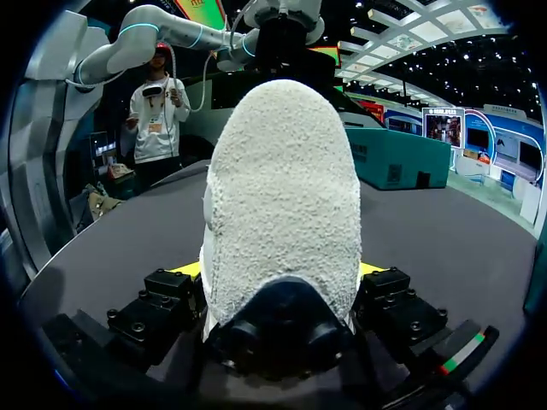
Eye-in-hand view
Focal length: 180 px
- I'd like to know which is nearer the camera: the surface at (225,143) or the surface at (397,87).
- the surface at (225,143)
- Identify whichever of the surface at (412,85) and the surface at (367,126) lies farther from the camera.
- the surface at (412,85)
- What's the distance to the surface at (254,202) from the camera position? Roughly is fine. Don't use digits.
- six centimetres
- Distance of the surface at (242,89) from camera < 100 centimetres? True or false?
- false
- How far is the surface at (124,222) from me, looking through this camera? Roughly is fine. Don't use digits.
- twenty-four centimetres
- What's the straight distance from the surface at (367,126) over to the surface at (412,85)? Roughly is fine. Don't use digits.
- four hundred sixty-eight centimetres
